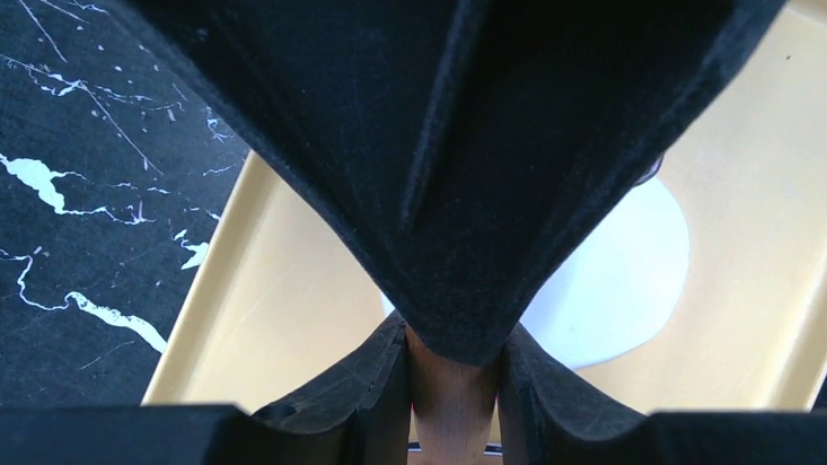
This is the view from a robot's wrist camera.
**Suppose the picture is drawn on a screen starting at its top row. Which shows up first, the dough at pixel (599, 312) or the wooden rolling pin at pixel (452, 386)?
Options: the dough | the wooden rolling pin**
the dough

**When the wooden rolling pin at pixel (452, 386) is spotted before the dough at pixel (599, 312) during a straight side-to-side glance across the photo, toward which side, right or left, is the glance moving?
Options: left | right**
right

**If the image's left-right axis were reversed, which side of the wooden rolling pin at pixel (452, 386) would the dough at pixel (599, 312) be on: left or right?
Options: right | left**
left

